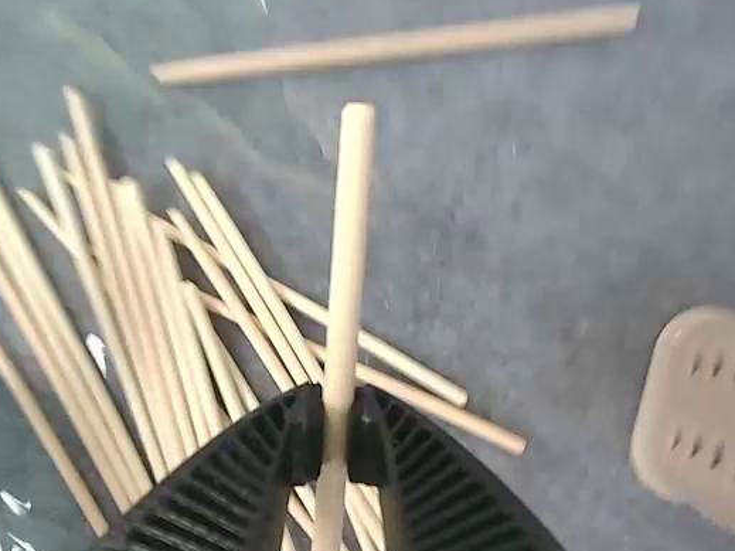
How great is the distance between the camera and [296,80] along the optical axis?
268 millimetres

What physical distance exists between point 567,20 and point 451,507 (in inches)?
8.64

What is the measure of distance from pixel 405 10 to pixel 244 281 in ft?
0.418

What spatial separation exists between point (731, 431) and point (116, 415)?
22.4 centimetres

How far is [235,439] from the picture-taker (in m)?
0.110

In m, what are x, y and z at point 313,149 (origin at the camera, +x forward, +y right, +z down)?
(0.266, -0.022, -0.052)

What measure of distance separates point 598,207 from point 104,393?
0.213 meters

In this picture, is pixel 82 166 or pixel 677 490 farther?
pixel 82 166

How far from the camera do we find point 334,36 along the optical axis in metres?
0.266

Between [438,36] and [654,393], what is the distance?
163 millimetres

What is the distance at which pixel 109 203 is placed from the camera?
10.65 inches

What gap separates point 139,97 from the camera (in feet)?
0.897

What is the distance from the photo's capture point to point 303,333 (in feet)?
0.866

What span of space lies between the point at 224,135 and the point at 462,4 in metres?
0.110

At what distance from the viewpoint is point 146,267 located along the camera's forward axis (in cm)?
26.8

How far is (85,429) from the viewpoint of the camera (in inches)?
10.47

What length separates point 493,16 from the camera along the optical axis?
0.260 meters

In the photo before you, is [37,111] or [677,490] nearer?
[677,490]

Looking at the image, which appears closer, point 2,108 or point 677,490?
point 677,490

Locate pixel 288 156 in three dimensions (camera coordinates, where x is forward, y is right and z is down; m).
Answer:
(0.267, -0.033, -0.049)

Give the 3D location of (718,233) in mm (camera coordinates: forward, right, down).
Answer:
(248, 134, -16)
